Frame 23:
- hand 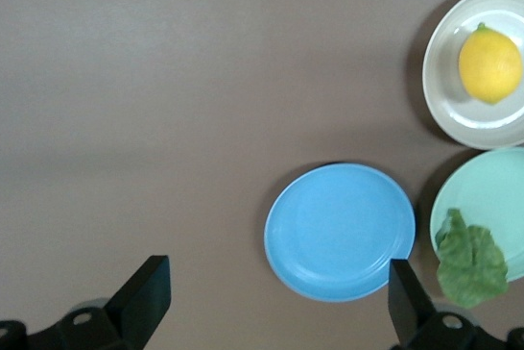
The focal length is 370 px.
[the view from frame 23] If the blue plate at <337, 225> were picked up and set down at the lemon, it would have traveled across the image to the right.
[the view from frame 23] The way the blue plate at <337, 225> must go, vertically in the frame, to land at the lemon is up.
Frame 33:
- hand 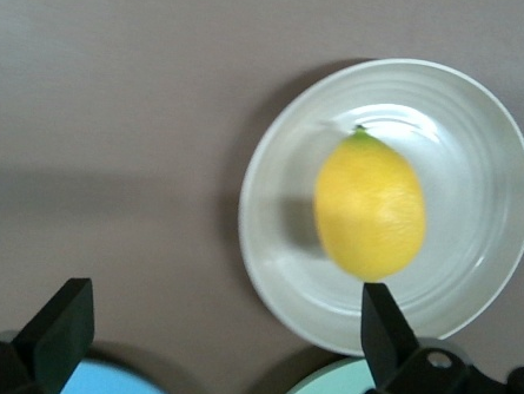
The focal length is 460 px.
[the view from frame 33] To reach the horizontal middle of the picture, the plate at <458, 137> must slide left.
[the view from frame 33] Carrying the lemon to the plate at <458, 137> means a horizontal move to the right in the frame.
